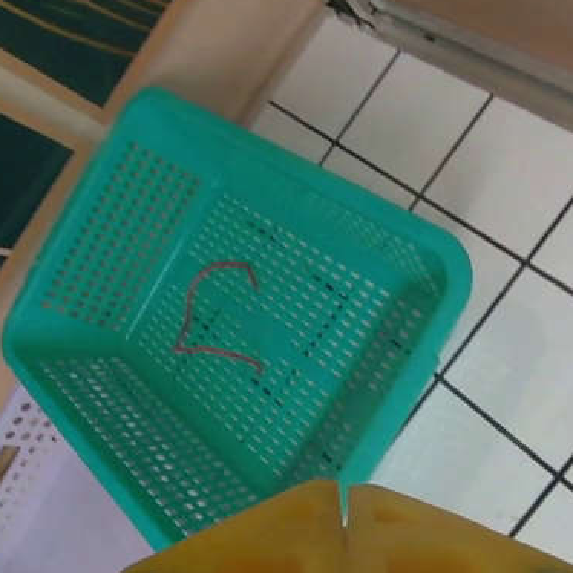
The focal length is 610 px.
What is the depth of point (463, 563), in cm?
7.0
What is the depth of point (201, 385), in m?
0.531
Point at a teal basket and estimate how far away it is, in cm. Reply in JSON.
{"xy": [189, 213], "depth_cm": 57.4}
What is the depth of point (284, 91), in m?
0.571
